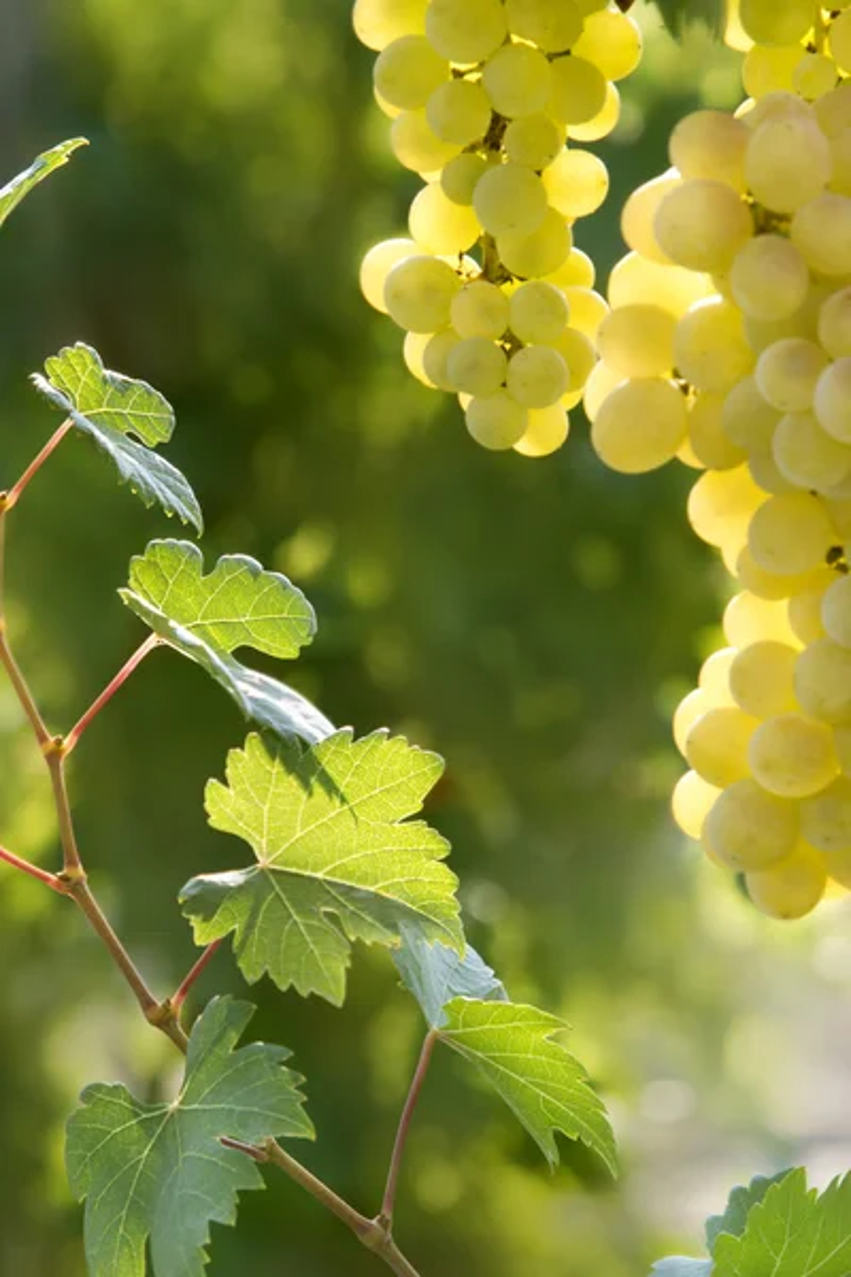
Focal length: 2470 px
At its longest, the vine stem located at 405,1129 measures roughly 4.6 centimetres.
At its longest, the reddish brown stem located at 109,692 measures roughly 3.3 centimetres.
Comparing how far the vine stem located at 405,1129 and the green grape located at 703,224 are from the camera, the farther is the vine stem.
